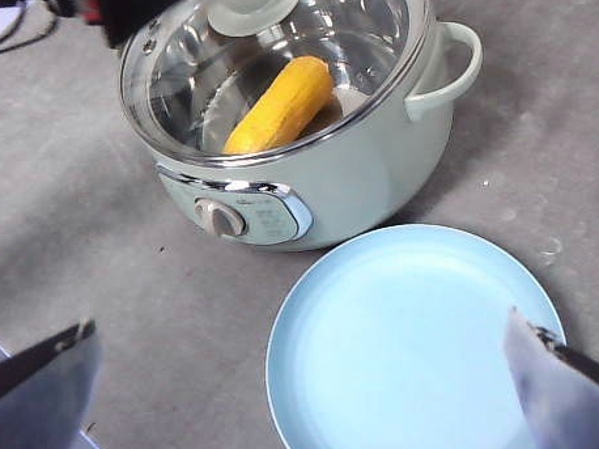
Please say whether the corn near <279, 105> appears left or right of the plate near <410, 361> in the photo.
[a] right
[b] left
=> [b] left
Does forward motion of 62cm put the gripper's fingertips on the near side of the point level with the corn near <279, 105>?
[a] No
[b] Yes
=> [a] No
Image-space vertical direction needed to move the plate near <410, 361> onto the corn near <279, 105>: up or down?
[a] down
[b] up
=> [b] up
